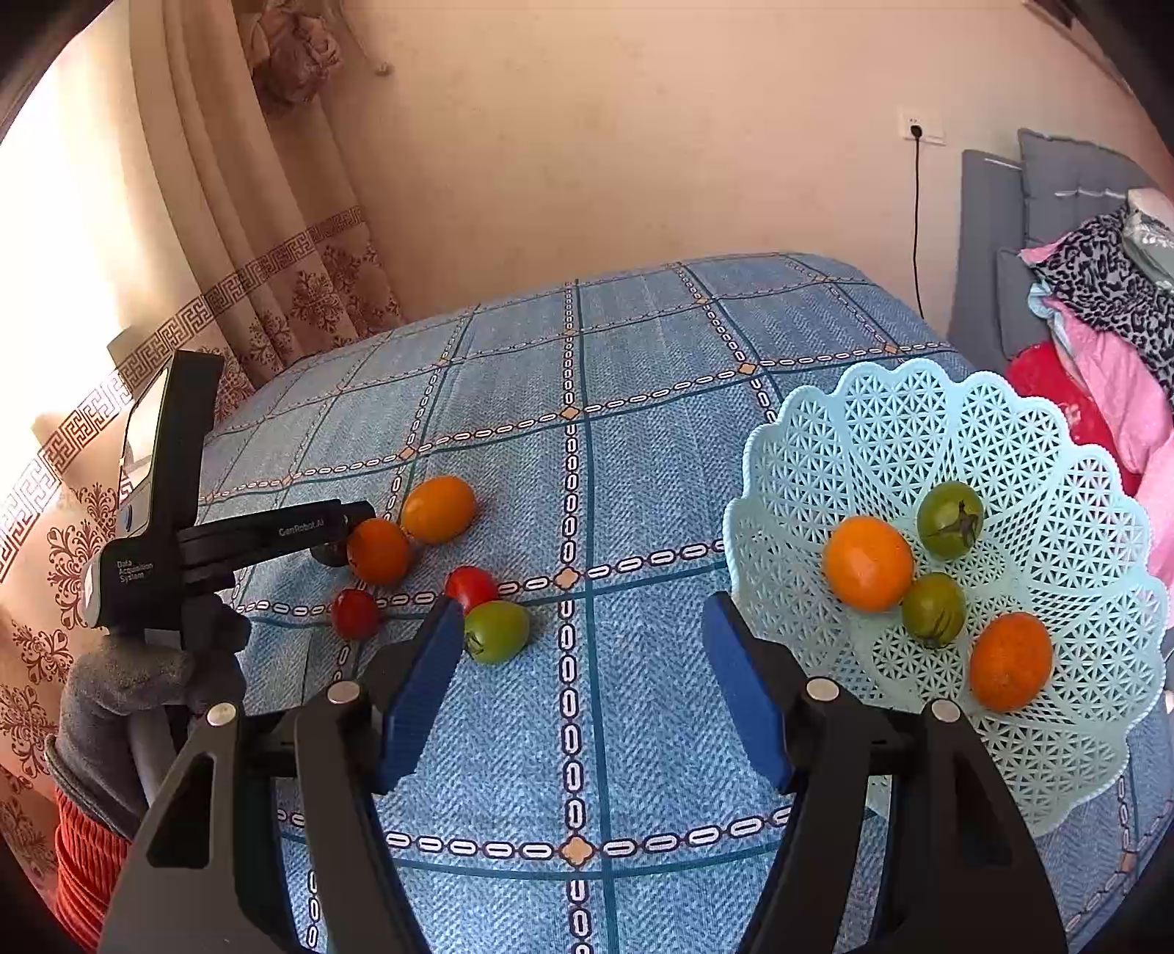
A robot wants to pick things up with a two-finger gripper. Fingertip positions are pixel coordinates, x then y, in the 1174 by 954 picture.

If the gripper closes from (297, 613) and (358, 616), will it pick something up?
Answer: No

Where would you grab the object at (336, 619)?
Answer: [[320, 630], [408, 613]]

